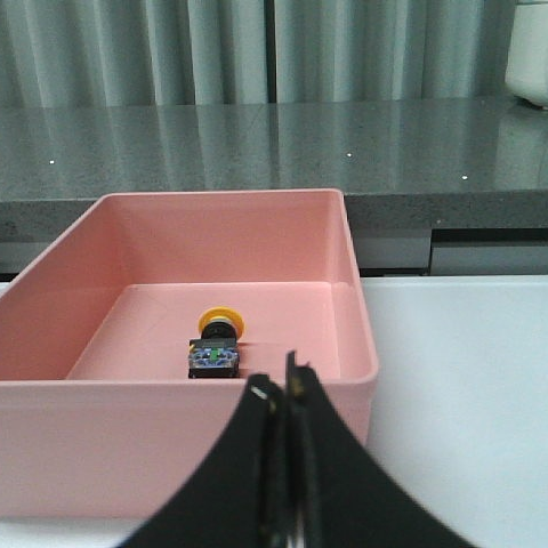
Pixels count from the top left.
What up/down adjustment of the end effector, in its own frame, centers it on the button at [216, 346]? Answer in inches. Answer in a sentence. It's 5.7 inches down.
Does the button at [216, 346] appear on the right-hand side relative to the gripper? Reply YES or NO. NO.
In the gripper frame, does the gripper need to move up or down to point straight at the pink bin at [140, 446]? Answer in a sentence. It's down.
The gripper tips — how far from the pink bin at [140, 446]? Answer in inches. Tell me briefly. Around 8.3 inches to the pink bin at [140, 446].
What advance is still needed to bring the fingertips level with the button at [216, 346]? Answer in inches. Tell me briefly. About 11.2 inches, forward only.
